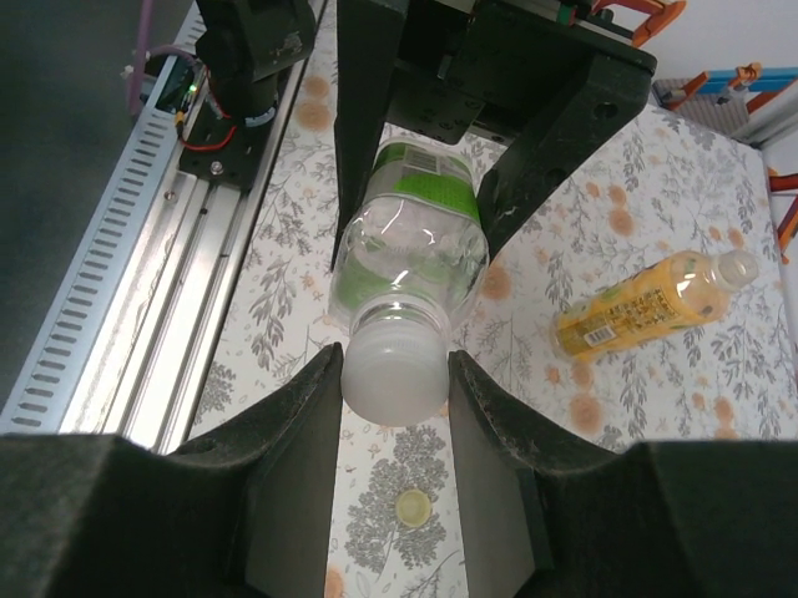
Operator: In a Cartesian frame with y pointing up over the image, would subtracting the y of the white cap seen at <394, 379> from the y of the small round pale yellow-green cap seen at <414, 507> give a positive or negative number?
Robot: Negative.
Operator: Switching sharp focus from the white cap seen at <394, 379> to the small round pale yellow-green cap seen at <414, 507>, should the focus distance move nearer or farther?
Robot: Farther.
